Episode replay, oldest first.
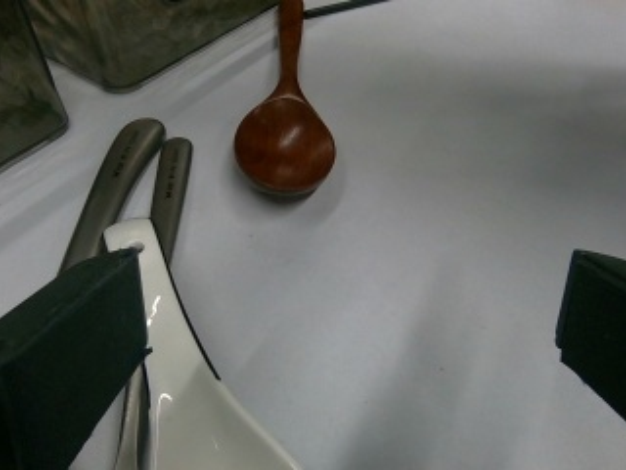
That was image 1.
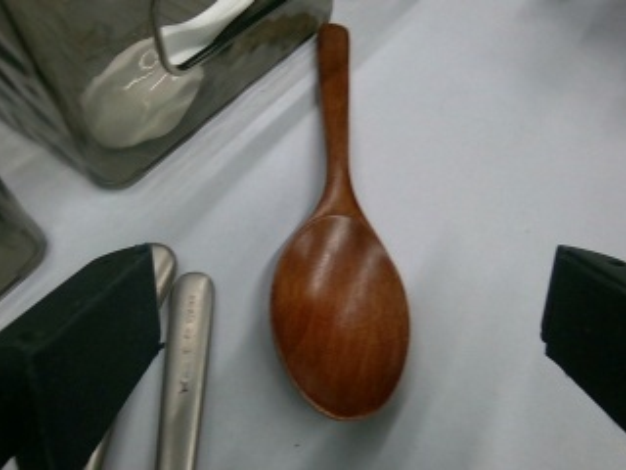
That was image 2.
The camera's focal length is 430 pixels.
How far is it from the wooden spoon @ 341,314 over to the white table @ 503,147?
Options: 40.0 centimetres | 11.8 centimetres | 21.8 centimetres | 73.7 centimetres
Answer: 11.8 centimetres
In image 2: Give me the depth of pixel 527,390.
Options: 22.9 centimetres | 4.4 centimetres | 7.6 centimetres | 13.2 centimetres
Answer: 13.2 centimetres
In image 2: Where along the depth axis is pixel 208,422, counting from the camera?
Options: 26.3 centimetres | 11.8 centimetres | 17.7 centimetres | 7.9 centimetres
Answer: 11.8 centimetres
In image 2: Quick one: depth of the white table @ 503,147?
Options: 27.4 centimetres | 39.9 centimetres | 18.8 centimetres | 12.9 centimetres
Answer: 18.8 centimetres
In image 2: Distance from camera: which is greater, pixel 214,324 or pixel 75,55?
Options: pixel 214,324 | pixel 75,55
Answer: pixel 214,324
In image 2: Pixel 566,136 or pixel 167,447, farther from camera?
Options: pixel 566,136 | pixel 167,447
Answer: pixel 566,136
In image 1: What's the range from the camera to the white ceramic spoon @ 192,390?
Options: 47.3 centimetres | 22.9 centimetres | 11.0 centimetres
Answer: 11.0 centimetres
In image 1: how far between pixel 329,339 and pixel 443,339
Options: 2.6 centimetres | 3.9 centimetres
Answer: 3.9 centimetres
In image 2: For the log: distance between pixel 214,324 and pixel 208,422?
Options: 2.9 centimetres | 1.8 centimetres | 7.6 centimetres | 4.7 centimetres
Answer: 2.9 centimetres
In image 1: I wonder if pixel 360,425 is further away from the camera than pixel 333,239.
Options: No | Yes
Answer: No
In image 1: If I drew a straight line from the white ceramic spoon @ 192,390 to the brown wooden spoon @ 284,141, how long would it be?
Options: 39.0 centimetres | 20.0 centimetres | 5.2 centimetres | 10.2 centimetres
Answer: 10.2 centimetres
